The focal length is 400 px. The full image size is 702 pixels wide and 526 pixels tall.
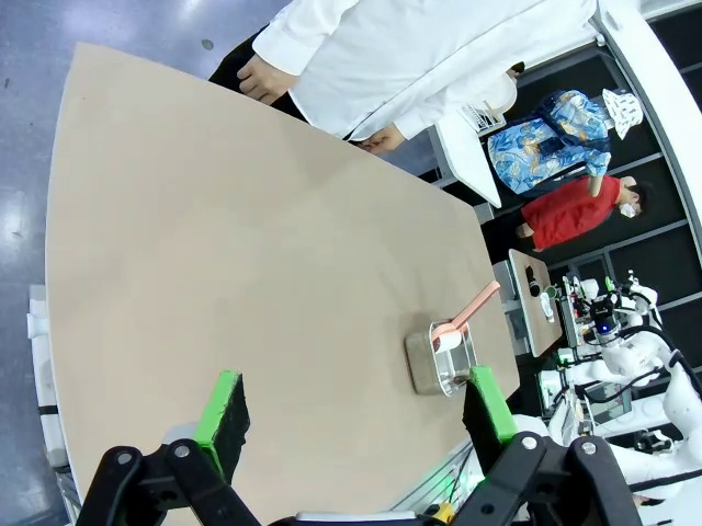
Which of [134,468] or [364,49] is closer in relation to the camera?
[134,468]

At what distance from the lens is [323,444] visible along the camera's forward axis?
44.3cm

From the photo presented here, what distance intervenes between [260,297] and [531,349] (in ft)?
6.269

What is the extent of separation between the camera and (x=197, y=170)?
1.364ft

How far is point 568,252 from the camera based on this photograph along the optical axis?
432.1 cm

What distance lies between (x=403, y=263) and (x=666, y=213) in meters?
4.002

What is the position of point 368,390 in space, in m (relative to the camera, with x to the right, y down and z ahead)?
(0.025, 0.170, 0.540)

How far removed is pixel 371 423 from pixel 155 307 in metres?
0.335

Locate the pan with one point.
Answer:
(444, 358)

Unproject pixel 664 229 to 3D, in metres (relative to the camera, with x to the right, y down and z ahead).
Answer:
(3.252, -0.409, 3.199)

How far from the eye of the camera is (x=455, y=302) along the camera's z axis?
881 mm

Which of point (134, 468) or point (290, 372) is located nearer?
point (134, 468)

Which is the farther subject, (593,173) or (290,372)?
(593,173)

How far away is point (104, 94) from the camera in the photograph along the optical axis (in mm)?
333

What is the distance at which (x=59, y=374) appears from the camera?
0.800 feet

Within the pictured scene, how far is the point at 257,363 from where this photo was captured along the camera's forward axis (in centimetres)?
40.8

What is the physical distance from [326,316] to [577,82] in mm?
4942

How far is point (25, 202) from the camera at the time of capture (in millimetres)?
851

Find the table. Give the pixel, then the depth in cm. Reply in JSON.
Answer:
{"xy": [221, 251], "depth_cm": 41.4}
